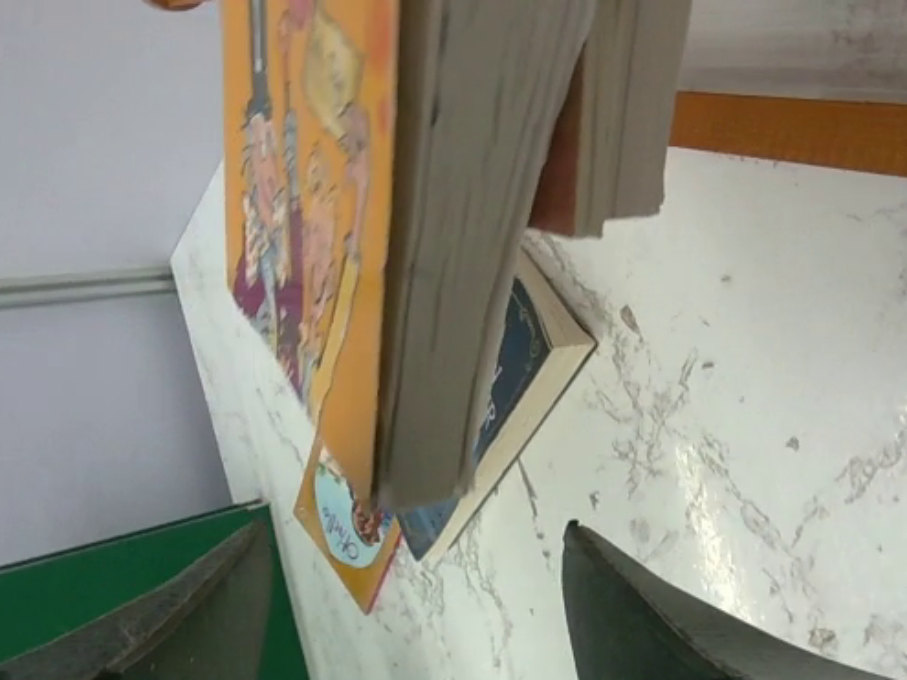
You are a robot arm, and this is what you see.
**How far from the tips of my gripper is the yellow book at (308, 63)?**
I estimate 9.3 centimeters.

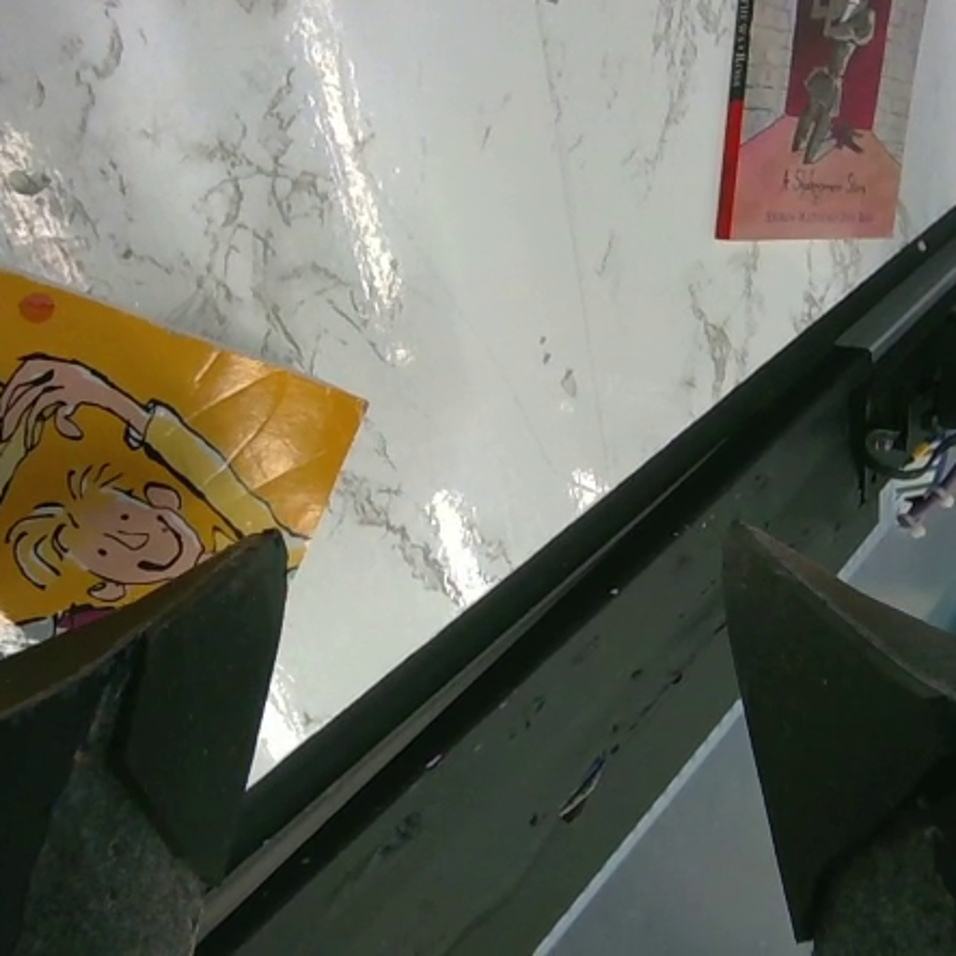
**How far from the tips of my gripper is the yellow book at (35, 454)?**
I estimate 7.7 centimeters.

